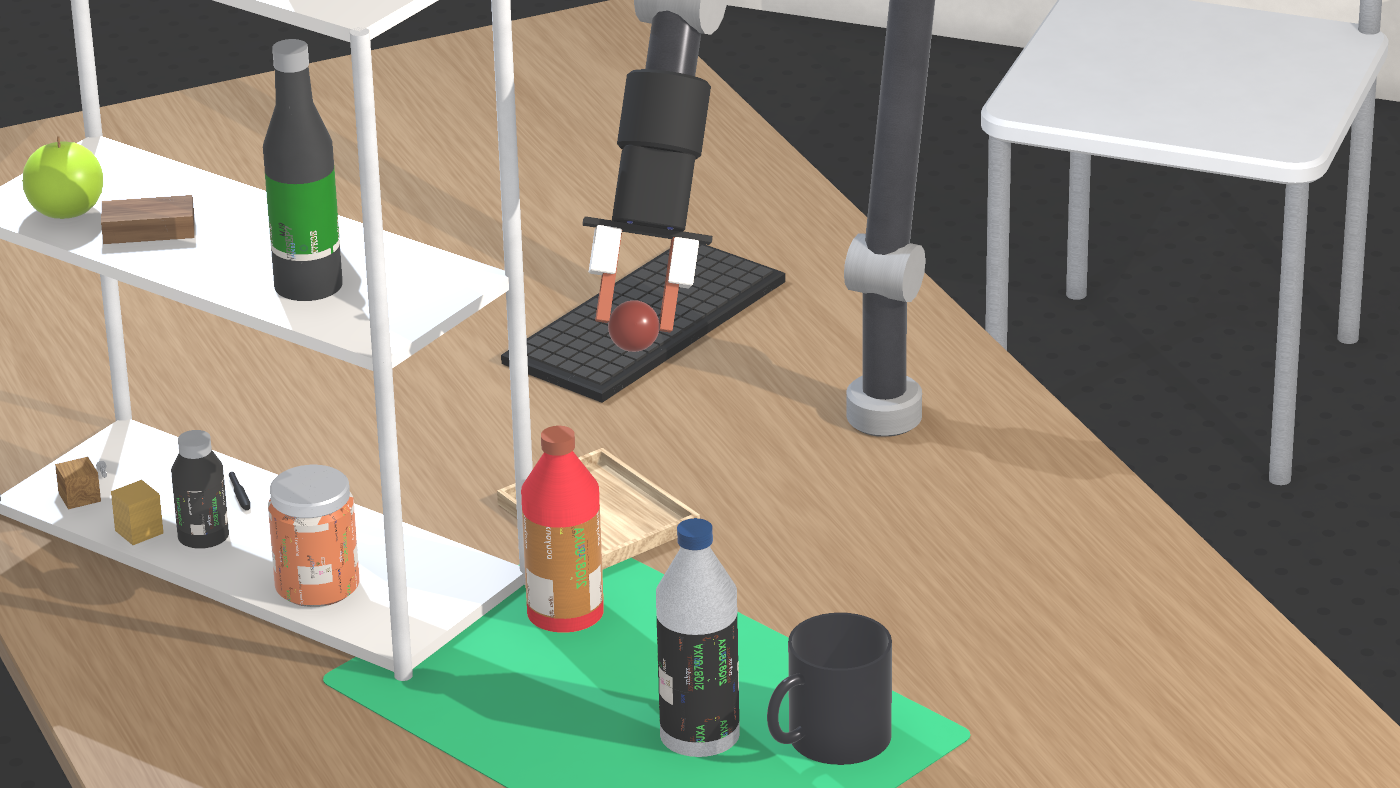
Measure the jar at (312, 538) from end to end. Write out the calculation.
True size ~ 12.8 cm
Edges: (307, 465), (318, 606)
Size in pixels = sqrt((318 - 307)**2 + (606 - 465)**2) = 141 px
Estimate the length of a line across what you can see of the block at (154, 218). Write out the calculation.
True size ~ 8.2 cm
Edges: (101, 222), (194, 216)
Size in pixels = sqrt((194 - 101)**2 + (222 - 216)**2) = 93 px
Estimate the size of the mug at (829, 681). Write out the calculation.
True size ~ 13.1 cm
Edges: (829, 613), (829, 763)
Size in pixels = 763 - 613 = 150 px
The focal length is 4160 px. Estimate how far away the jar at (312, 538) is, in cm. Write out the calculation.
Depth = focal length * true size / size in pixels = 4160 * 12.8 / 141 = 377.6 cm
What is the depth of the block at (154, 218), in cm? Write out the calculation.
Depth = focal length * true size / size in pixels = 4160 * 8.2 / 93 = 366.8 cm
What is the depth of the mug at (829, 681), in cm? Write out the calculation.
Depth = focal length * true size / size in pixels = 4160 * 13.1 / 150 = 363.3 cm
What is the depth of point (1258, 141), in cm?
511.6
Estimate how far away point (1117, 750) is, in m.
3.581
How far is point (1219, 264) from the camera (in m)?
5.798
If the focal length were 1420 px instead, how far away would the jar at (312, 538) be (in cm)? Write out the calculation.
Depth = focal length * true size / size in pixels = 1420 * 12.8 / 141 = 128.9 cm
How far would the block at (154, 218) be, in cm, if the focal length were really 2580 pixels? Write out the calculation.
Depth = focal length * true size / size in pixels = 2580 * 8.2 / 93 = 227.5 cm
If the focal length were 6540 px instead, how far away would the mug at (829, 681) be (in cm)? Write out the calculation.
Depth = focal length * true size / size in pixels = 6540 * 13.1 / 150 = 571.2 cm
